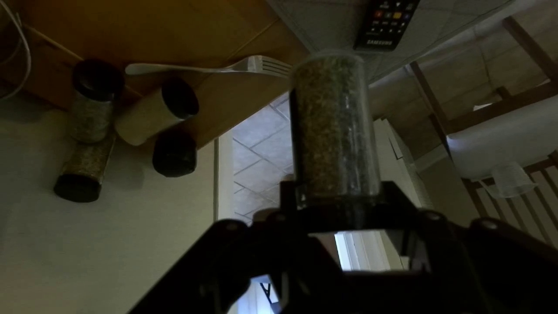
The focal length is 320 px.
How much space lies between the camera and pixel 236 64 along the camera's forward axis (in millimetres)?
340

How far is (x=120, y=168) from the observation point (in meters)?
0.433

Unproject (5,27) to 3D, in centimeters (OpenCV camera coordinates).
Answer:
(-23.4, -11.2, 27.3)

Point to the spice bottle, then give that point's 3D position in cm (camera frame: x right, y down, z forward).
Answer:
(334, 126), at (2.6, -1.5, 15.3)

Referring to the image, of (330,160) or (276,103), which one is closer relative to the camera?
(330,160)

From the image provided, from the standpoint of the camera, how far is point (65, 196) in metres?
0.355

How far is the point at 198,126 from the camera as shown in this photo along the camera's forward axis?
1.366 feet

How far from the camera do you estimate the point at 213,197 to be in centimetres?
54.9

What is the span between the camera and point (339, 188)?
0.490 ft

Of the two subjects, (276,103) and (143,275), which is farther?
(276,103)

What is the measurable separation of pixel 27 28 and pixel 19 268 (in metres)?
0.224

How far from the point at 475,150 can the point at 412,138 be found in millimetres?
670

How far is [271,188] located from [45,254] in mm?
1881

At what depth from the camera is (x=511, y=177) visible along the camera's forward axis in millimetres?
1437

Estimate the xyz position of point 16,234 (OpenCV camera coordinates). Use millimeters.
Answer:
(-259, 75, 314)

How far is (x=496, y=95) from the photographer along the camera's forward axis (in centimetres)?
177.7

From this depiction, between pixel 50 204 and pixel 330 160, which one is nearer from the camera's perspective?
pixel 330 160

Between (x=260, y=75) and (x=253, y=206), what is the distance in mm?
2080
